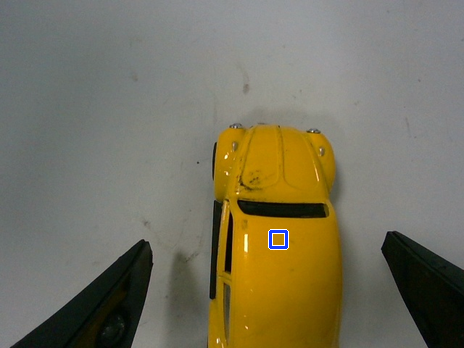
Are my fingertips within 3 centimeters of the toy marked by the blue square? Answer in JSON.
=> {"result": true}
